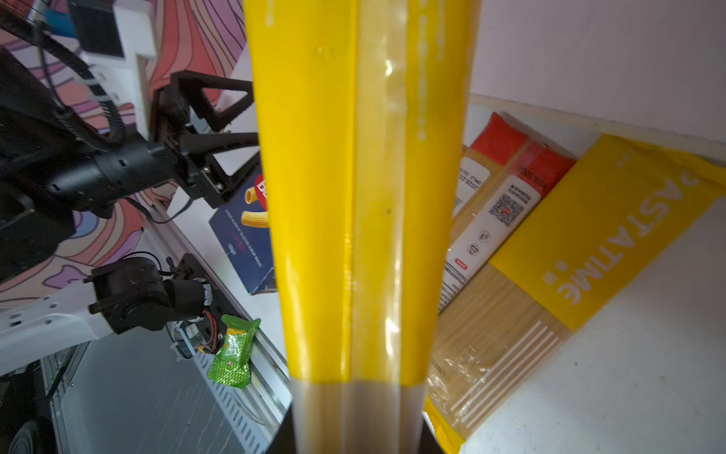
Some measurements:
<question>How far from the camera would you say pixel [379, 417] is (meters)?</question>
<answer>0.06 m</answer>
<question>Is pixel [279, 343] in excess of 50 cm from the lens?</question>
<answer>Nope</answer>
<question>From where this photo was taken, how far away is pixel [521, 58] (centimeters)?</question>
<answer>22 cm</answer>
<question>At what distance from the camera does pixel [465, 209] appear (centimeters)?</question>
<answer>26 cm</answer>
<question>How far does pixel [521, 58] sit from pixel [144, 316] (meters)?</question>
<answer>0.51 m</answer>
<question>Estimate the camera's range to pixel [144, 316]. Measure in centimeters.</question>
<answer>35 cm</answer>
